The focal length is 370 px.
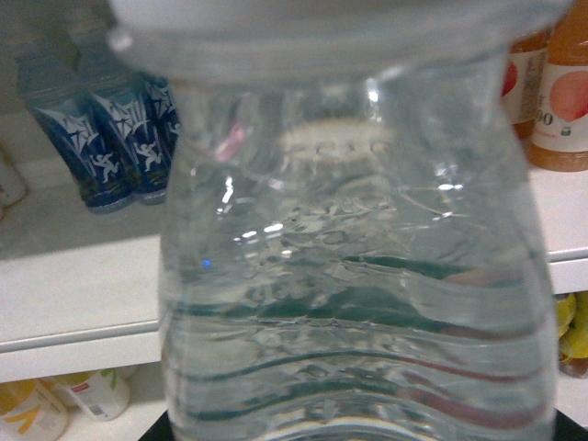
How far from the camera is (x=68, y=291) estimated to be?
0.366 metres

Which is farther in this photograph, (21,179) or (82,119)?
(21,179)

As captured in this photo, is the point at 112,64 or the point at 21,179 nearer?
the point at 112,64

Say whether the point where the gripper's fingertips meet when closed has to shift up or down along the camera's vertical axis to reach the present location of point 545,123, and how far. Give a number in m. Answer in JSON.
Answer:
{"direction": "up", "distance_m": 0.129}

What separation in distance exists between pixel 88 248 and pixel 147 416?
11.77 inches

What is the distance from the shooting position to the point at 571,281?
0.928 ft

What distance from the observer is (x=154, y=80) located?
43.6 centimetres

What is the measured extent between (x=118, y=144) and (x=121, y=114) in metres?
0.044

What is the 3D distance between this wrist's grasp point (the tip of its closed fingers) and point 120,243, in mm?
392

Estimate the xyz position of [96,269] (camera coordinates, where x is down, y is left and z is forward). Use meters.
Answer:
(0.043, 0.218, 0.391)

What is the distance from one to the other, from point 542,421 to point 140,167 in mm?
477

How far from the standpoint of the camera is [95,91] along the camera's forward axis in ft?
1.322

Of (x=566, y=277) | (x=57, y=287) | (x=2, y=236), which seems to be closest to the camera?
(x=566, y=277)

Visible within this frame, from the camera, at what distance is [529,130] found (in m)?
0.441

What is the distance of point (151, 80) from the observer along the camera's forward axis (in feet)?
1.427

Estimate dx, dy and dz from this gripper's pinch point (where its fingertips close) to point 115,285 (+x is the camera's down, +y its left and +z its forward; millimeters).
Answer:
(32, 191, 260)

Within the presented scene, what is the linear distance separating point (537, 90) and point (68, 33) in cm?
53.6

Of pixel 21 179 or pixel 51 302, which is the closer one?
pixel 51 302

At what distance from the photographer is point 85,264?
1.322 feet

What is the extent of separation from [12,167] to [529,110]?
2.400ft

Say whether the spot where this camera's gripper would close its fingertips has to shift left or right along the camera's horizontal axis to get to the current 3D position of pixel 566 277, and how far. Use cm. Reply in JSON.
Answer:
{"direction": "right", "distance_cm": 19.5}

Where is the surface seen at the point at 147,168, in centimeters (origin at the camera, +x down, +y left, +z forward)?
(-7.6, 19.2, 46.0)

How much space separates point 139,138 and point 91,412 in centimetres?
41.8

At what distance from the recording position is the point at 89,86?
1.327 ft

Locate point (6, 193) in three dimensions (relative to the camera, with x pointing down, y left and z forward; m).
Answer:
(-0.055, 0.447, 0.557)

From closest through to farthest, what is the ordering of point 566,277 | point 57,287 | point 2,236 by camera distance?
point 566,277 < point 57,287 < point 2,236

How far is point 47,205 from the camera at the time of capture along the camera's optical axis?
1.812 ft
